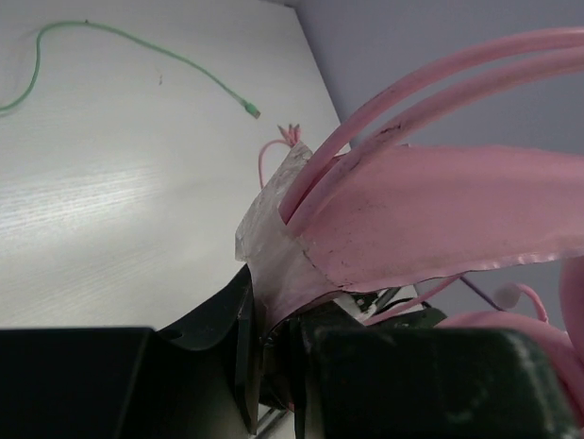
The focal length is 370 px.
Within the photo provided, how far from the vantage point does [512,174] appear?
96mm

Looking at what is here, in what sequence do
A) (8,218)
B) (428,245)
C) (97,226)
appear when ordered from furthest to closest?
(97,226) > (8,218) > (428,245)

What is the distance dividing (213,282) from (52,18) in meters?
0.397

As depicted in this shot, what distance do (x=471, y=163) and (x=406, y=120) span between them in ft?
0.072

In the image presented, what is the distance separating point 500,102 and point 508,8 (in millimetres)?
157

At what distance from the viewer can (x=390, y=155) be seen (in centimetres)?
10.2

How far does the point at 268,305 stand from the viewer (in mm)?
94

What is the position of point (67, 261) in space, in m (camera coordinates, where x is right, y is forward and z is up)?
(-0.246, 0.400, -0.047)

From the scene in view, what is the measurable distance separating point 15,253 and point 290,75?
0.617 m

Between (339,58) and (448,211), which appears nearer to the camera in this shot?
(448,211)

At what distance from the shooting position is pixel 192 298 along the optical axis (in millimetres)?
495

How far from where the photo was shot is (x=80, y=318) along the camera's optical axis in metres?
0.394

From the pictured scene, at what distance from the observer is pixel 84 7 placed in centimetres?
49.9

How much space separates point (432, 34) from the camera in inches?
28.85

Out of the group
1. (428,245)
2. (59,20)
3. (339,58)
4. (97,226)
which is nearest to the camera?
(428,245)

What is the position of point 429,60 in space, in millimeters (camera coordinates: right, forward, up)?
(279, 746, 321)

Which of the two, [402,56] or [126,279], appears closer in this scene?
[126,279]

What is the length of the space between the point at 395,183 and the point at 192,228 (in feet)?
1.509

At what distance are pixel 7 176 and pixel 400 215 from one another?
1.439ft

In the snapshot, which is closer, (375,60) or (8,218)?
(8,218)

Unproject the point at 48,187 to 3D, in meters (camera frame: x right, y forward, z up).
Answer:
(-0.271, 0.407, 0.036)

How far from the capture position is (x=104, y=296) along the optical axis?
1.368 ft

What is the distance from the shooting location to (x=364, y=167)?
3.97 inches
